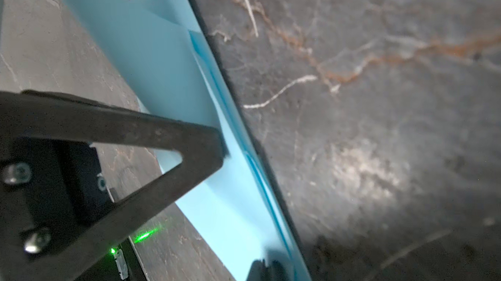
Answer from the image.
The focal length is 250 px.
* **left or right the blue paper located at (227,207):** left
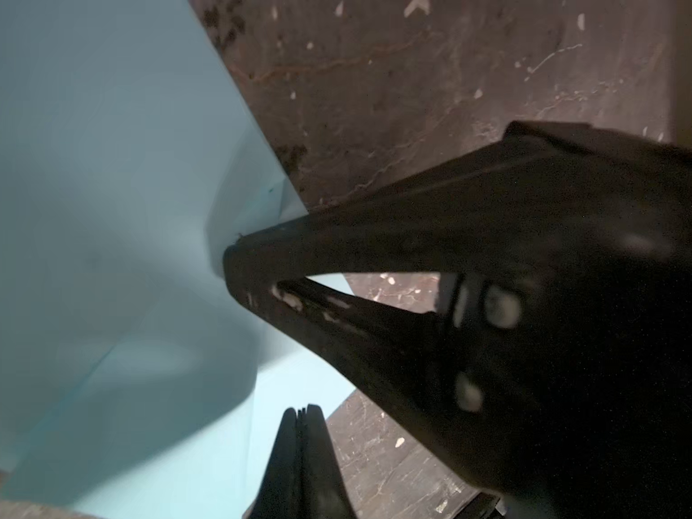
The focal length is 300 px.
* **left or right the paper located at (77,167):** left
